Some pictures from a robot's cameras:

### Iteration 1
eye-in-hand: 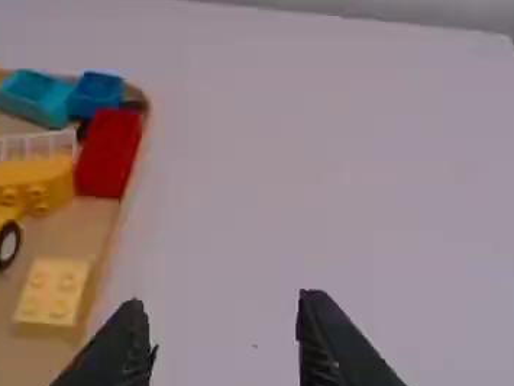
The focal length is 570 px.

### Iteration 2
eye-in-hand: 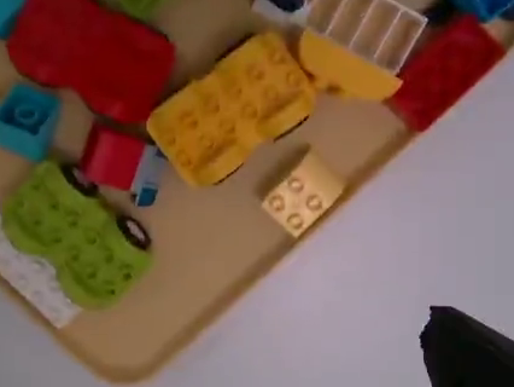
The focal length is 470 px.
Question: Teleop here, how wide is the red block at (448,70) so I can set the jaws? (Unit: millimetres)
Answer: Roughly 38 mm.

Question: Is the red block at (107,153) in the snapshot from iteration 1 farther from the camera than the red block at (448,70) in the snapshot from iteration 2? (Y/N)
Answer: Y.

